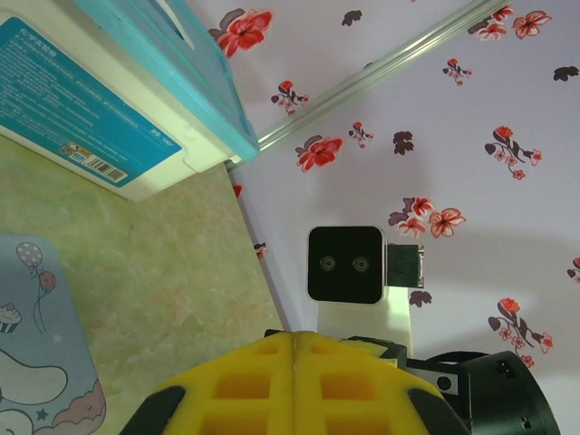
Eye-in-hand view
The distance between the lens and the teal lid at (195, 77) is 0.349 meters.
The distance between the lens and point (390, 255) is 0.185 meters.
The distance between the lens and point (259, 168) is 0.909 meters.
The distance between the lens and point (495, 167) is 0.706 meters.
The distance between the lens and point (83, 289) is 0.337 meters.
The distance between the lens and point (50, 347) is 0.206 meters.
